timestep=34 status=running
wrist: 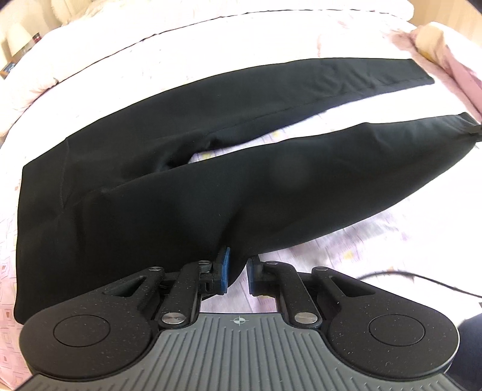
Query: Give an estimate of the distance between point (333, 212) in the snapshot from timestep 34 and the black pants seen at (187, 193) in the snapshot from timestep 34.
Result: Roughly 10.7 cm.
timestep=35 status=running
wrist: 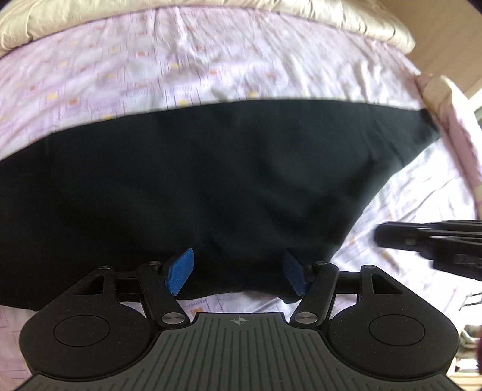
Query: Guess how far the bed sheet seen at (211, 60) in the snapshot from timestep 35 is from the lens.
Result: Roughly 26.5 cm.
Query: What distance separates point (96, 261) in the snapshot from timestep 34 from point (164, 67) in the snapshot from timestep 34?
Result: Roughly 36.3 cm.
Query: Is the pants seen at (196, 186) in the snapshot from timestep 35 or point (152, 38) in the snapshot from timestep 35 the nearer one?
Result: The pants seen at (196, 186) in the snapshot from timestep 35.
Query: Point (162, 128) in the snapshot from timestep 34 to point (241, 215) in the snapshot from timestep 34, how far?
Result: Roughly 18.3 cm.
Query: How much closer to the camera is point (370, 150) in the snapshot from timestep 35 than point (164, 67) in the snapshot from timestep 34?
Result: 8.3 cm.
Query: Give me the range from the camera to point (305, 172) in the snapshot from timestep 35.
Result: Roughly 22.3 cm.
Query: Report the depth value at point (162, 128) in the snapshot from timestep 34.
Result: Roughly 26.8 cm.
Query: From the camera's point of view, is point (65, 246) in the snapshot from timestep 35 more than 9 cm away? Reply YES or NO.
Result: YES.
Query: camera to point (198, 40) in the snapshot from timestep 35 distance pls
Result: Roughly 28.4 cm.
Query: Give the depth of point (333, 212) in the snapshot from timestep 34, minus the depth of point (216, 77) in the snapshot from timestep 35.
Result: -10.1 cm.
